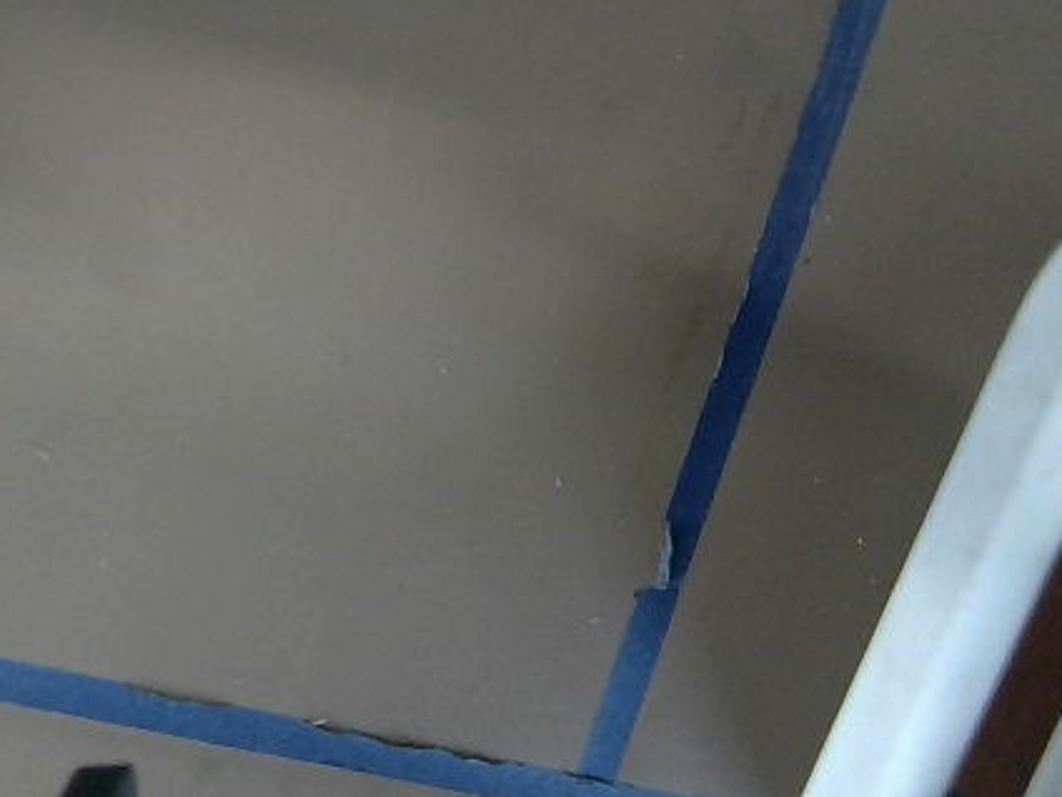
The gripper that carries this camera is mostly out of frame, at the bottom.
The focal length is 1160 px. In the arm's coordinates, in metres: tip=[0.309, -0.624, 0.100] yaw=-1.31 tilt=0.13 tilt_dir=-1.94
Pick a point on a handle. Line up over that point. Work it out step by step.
Handle: pixel (945, 632)
Where the gripper would land: (405, 544)
Error right in the image ≈ 0.041 m
Error up in the image ≈ 0.036 m, after correcting for the viewing angle (in raw pixels, the point is below the landing spot)
Image right, in the arm's axes = (cos(yaw), sin(yaw)) = (cos(-1.31), sin(-1.31)) = (0.258, -0.966)
Image up, in the arm's axes = (-sin(yaw), cos(yaw)) = (0.966, 0.258)
Move = error right · image right + error up · image up = 0.041 · (0.258, -0.966) + 0.036 · (0.966, 0.258) = (0.045, -0.030) m
Target = tip + move = (0.309, -0.624) + (0.045, -0.030) = (0.354, -0.654) m
Length of the move = √(0.045² + (-0.030)²) = 0.054 m
Lined up already (within 0.02 m)? 0.054 ≥ 0.02, so no
